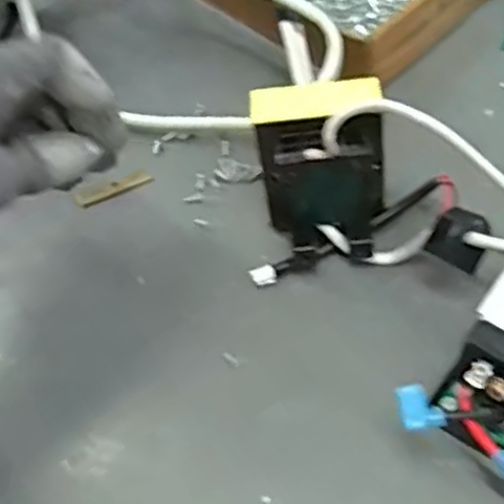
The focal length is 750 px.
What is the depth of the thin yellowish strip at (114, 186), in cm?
38.6
